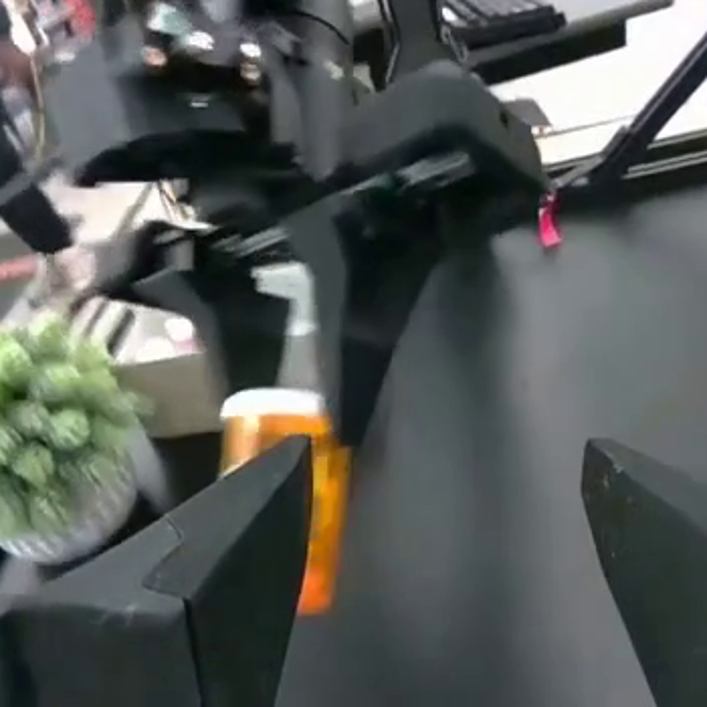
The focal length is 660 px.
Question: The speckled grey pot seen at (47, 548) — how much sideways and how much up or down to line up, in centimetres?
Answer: 22.0 cm left, 19.2 cm down

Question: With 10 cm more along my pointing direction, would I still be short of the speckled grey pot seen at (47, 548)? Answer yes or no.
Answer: yes

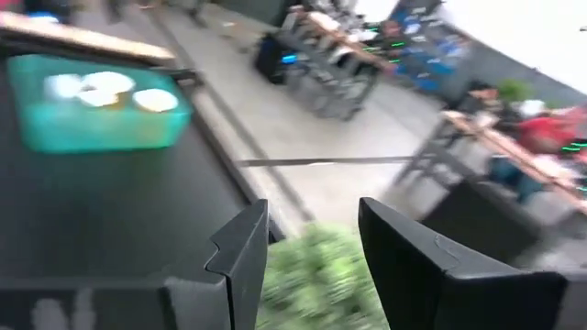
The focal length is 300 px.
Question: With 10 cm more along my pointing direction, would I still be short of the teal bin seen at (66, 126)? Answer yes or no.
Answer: yes

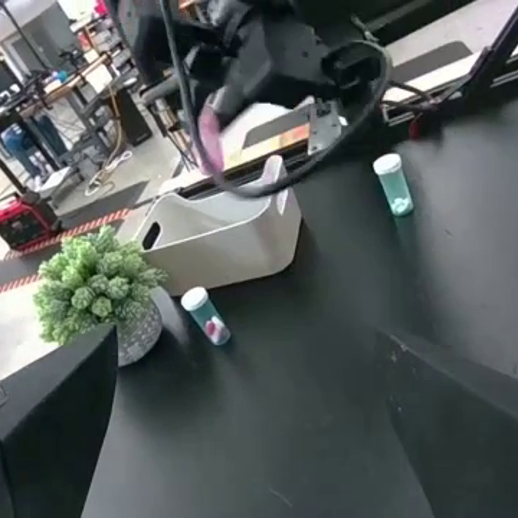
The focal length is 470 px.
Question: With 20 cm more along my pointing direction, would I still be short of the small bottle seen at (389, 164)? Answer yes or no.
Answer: yes

